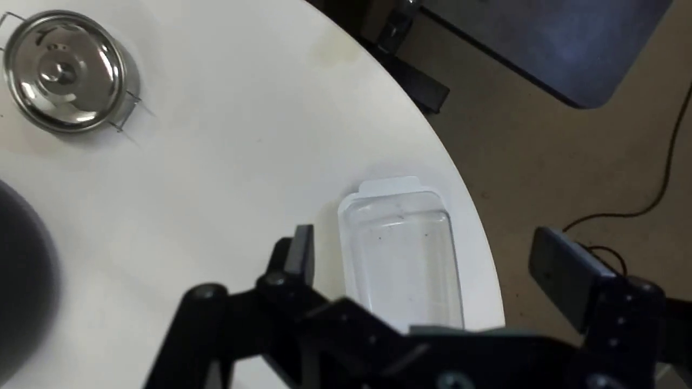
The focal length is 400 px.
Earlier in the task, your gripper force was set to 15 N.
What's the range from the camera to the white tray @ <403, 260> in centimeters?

39.3cm

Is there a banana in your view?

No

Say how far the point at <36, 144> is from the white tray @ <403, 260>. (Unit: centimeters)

36.6cm

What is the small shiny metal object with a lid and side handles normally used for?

Cooking food

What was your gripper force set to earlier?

15 N

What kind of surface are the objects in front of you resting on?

A white, curved-edge tabletop

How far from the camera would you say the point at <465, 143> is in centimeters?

117.8cm

